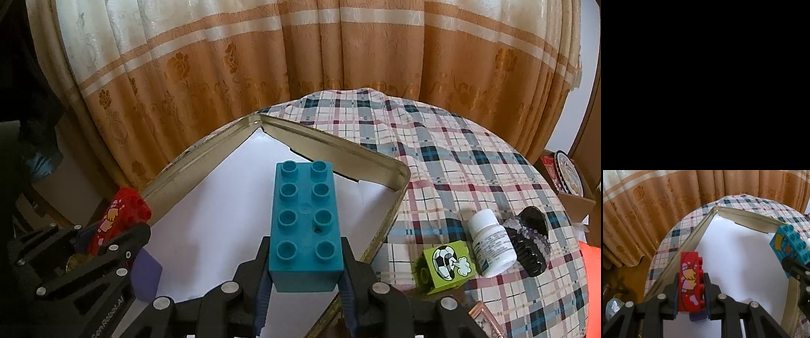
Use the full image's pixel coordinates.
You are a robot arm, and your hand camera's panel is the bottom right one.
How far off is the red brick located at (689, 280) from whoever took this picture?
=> 95 mm.
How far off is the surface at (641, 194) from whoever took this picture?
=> 430 mm.
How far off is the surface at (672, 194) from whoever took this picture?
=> 441 mm.
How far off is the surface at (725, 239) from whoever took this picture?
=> 222 mm.
